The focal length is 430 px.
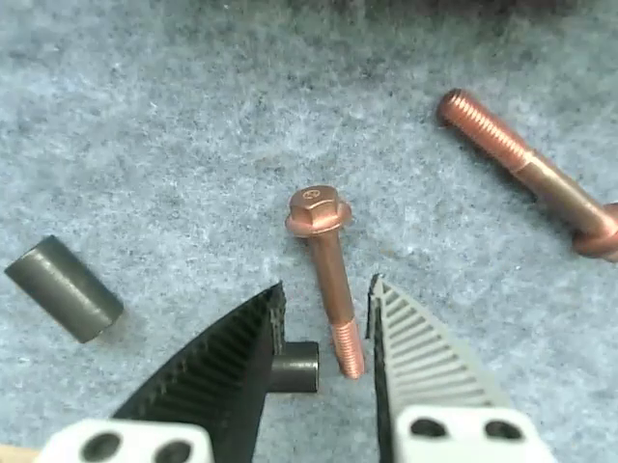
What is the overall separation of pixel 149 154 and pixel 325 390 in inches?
4.25

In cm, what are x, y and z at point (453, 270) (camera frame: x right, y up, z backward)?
(5.0, -1.3, -15.0)

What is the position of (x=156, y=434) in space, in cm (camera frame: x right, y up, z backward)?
(-2.5, -3.4, -7.3)

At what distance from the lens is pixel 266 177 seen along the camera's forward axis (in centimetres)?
13.8

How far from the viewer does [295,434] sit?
178 millimetres

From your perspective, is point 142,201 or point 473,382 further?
point 142,201

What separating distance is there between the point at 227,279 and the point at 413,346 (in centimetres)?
7.6

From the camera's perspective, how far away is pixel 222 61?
0.410ft

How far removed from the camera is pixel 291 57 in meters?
0.125

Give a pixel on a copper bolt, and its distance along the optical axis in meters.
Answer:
(323, 241), 0.133 meters

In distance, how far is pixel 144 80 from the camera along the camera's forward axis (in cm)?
12.7

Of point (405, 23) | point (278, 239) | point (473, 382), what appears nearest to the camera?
point (473, 382)

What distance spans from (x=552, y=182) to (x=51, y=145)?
0.152 m

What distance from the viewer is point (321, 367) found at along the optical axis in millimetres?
167

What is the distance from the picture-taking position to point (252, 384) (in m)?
0.100

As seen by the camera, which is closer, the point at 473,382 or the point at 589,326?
the point at 473,382

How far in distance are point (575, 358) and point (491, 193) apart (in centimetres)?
7.7

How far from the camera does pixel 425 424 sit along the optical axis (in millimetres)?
75
